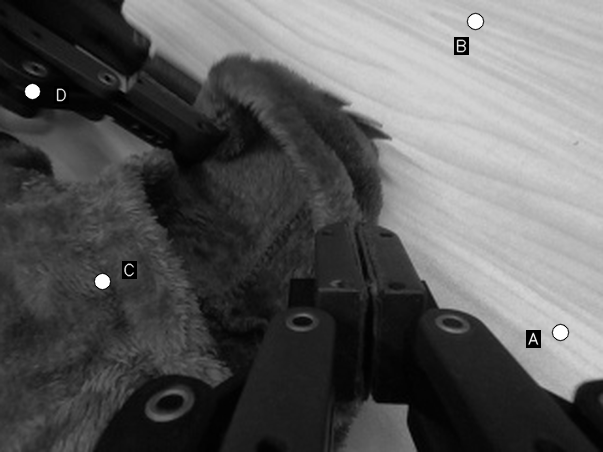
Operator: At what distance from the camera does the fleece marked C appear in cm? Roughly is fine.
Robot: Looks like 12 centimetres.
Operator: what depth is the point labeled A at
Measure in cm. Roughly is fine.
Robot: Estimated at 14 centimetres.
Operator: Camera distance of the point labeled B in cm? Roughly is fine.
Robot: Roughly 21 centimetres.
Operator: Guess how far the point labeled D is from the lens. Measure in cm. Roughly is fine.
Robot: The point labeled D sits about 13 centimetres away.
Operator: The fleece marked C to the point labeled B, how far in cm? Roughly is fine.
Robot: 22 centimetres or so.
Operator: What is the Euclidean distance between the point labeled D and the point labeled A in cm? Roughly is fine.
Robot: Straight line: 19 centimetres.
